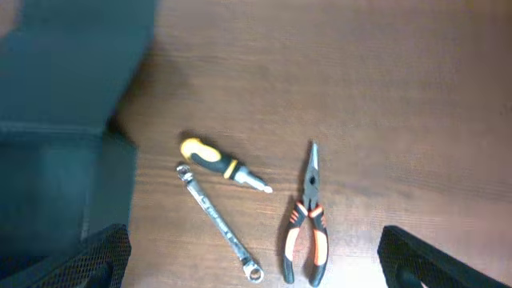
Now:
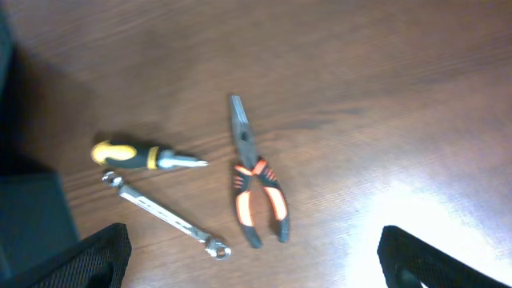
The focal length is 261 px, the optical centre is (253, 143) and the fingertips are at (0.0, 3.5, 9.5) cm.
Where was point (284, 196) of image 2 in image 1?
[328, 245]
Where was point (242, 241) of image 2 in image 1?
[275, 271]
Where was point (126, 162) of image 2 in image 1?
[208, 163]
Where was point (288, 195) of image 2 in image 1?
[330, 246]
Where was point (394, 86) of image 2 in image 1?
[446, 188]
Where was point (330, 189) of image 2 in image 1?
[367, 254]
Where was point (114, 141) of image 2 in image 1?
[203, 141]
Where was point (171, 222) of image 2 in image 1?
[220, 229]
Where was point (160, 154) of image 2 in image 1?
[237, 168]
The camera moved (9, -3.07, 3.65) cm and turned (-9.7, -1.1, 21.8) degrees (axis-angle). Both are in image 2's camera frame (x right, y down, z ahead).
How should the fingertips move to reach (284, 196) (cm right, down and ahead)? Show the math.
Same point in image 1: (328, 245)
Lens distortion: small
With the camera's turn undone = (328, 245) rotated by (9.7, 1.1, -21.8) degrees = (354, 164)
Disparity in x = 354 - 284 = 70 px
Pixels from centre = 354 - 253 = 101 px
Depth = (focal length * move right - pixels from centre * move ahead) / disparity = (261 * 9 - 101 * 3.65) / 70 = (2349 - 368.65) / 70 = 1980.35 / 70 = 28.3 cm
Right of the camera = (x - centre x) * depth / focal length = (284 - 253) * 28.3 / 261 = 3.4 cm
Down from the camera = (y - centre y) * depth / focal length = (196 - 143) * 28.3 / 261 = 5.7 cm
Offset = (right, down, depth) - fingertips = (3.4, 5.7, 28.3) - (0.0, 3.5, 9.5) = (3.4, 2.2, 18.8) cm
If I closed now, would that point be between the fingertips? no
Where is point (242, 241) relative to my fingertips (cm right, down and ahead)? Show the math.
Same point in image 1: (275, 271)
Lens distortion: small
With the camera's turn undone = (275, 271) rotated by (9.7, 1.1, -21.8) degrees = (314, 204)
Disparity in x = 314 - 242 = 72 px
Pixels from centre = 314 - 253 = 61 px
Depth = (focal length * move right - pixels from centre * move ahead) / disparity = (261 * 9 - 61 * 3.65) / 72 = (2349 - 222.65) / 72 = 2126.35 / 72 = 29.5 cm
Right of the camera = (x - centre x) * depth / focal length = (242 - 253) * 29.5 / 261 = -1.2 cm
Down from the camera = (y - centre y) * depth / focal length = (241 - 143) * 29.5 / 261 = 11.1 cm
Offset = (right, down, depth) - fingertips = (-1.2, 11.1, 29.5) - (0.0, 3.5, 9.5) = (-1.2, 7.6, 20.0) cm
If I closed now, would that point be between the fingertips? no
